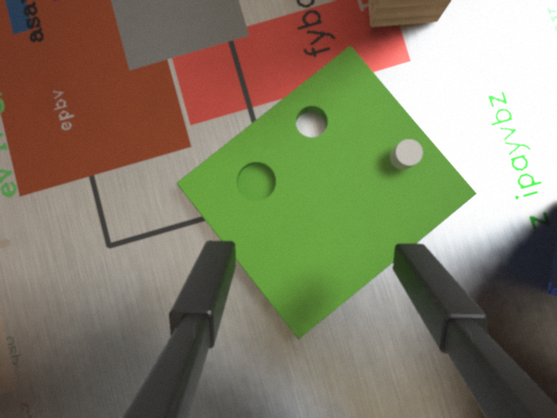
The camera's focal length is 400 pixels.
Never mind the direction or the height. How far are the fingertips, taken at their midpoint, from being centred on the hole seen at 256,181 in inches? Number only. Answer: 1.5
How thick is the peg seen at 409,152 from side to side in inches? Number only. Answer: 0.4
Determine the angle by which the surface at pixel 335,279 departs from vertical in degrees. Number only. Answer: 90
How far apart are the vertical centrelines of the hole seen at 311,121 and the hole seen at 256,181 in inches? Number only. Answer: 1.4
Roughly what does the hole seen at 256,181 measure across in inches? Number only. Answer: 0.7
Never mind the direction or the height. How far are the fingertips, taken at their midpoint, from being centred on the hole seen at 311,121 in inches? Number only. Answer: 2.3
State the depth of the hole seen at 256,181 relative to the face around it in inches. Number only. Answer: 0.2
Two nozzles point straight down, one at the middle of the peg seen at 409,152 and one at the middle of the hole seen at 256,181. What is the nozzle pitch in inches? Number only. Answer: 2.6
